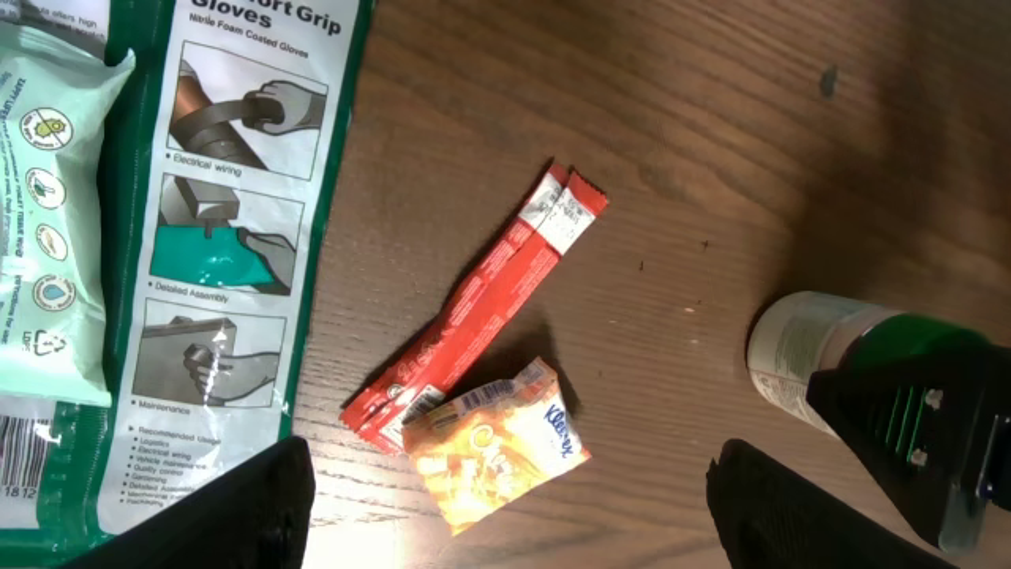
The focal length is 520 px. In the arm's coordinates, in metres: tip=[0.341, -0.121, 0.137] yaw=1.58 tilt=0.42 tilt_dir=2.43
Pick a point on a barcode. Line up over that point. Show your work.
Barcode: at (22, 444)
Spot straight below the gripper: (416, 313)
Error right in the image ≈ -0.148 m
Error up in the image ≈ -0.041 m
Image right, in the arm's axes = (cos(yaw), sin(yaw)) = (cos(1.58), sin(1.58)) = (-0.009, 1.000)
Image up, in the arm's axes = (-sin(yaw), cos(yaw)) = (-1.000, -0.009)
Move = error right × image right + error up × image up = -0.148 × (-0.009, 1.000) + (-0.041) × (-1.000, -0.009) = (0.042, -0.148) m
Target = tip + move = (0.341, -0.121) + (0.042, -0.148) = (0.383, -0.269) m
Distance to move = √(0.042² + (-0.148)²) = 0.154 m
Lined up before the move (within 0.02 m)? 0.154 ≥ 0.02, so no
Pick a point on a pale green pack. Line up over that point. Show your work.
Pale green pack: at (60, 87)
Spot straight below the gripper: (416, 313)
Error right in the image ≈ -0.112 m
Error up in the image ≈ 0.084 m
Image right, in the arm's axes = (cos(yaw), sin(yaw)) = (cos(1.58), sin(1.58)) = (-0.009, 1.000)
Image up, in the arm's axes = (-sin(yaw), cos(yaw)) = (-1.000, -0.009)
Move = error right × image right + error up × image up = -0.112 × (-0.009, 1.000) + 0.084 × (-1.000, -0.009) = (-0.083, -0.113) m
Target = tip + move = (0.341, -0.121) + (-0.083, -0.113) = (0.258, -0.234) m
Distance to move = √((-0.083)² + (-0.113)²) = 0.140 m
Lined up before the move (within 0.02 m)? 0.140 ≥ 0.02, so no
